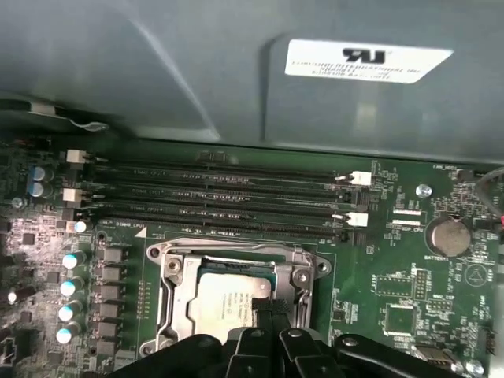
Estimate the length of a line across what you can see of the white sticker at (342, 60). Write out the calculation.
Physical span ~ 3.0 cm
Edge pixels: (287, 56), (433, 67)
Span in pixels = sqrt((433 - 287)**2 + (67 - 56)**2) = 146 px
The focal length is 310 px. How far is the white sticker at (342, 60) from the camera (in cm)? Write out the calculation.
Depth = focal length * physical span / span in pixels = 310 * 3.0 / 146 = 6.4 cm
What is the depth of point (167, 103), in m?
0.121
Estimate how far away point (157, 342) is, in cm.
17.1
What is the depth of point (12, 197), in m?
0.181
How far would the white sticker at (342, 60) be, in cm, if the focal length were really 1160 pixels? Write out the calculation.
Depth = focal length * physical span / span in pixels = 1160 * 3.0 / 146 = 23.8 cm
